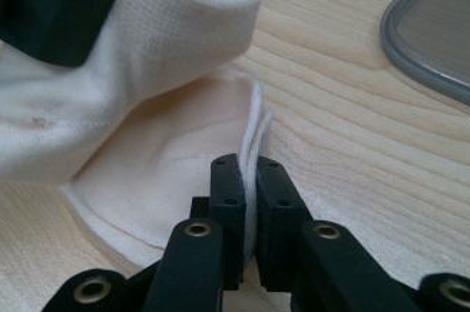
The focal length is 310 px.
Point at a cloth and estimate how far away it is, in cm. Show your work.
Position in the image: (40, 130)
Endpoints: (108, 17), (108, 242)
Span in the image = 242 − 17 = 225 px
Physical span ≈ 6.6 cm
Depth = focal length × physical span / span in the image = 310 × 6.6 / 225 = 9.1 cm
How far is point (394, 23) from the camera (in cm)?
15.5
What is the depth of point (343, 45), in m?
0.15
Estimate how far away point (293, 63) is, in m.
0.15
